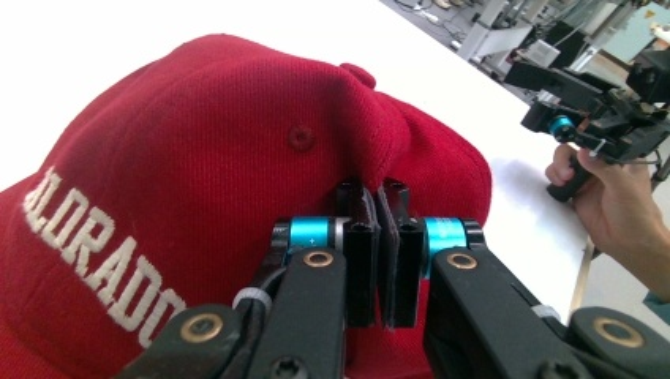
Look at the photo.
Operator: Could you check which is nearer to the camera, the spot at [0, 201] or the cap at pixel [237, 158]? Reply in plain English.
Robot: In the comparison between the spot at [0, 201] and the cap at pixel [237, 158], the closer to the camera is the cap at pixel [237, 158].
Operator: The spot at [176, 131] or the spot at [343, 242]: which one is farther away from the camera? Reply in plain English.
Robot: Of the spot at [176, 131] and the spot at [343, 242], the more remote from the camera is the spot at [176, 131].
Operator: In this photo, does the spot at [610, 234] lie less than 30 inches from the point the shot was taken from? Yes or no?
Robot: Yes.
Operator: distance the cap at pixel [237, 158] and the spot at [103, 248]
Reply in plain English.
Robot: The distance of the cap at pixel [237, 158] from the spot at [103, 248] is about 2.8 inches.
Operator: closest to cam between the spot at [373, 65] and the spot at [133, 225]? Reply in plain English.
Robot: From the camera's viewpoint, the closer of the spot at [373, 65] and the spot at [133, 225] is the spot at [133, 225].
